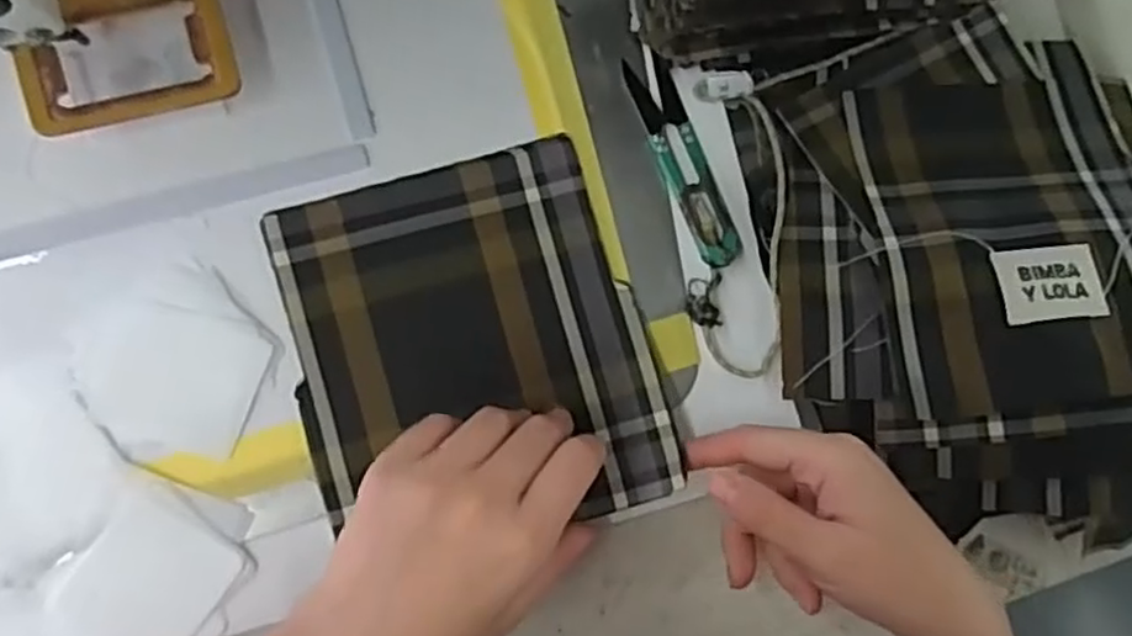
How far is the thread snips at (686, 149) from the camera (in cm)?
38.4
